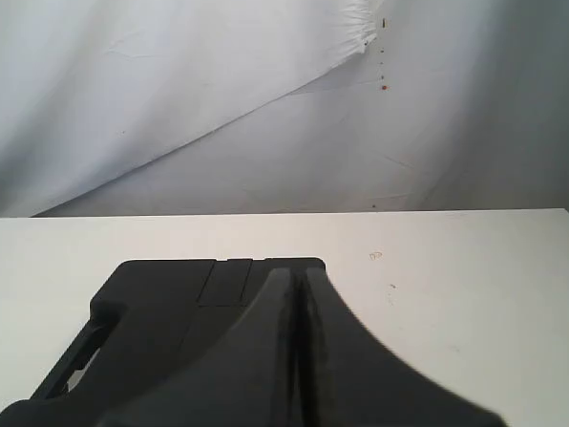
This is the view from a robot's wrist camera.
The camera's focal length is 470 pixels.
How far off is the spot at [204, 163] from whoever took this picture? I need it in mm.
1028 millimeters
the camera and the spot at [250, 94] more than 600 millimeters apart? Write 1 for yes and 0 for no.
1
I want to know how far the spot at [364, 187] is from the camera. I need it in mm.
1048 millimeters
camera to the spot at [537, 220] longer than camera to the spot at [430, 32]? Write 1 for yes and 0 for no.
0
At what distance from the camera does the spot at [405, 3] appear? I need it in mm.
912 millimeters
What distance separates the spot at [345, 25] from the camera? I need it in mm.
920 millimeters
Straight-line distance, the spot at [250, 94] to the spot at [405, 3]? I need it in mm.
352 millimeters
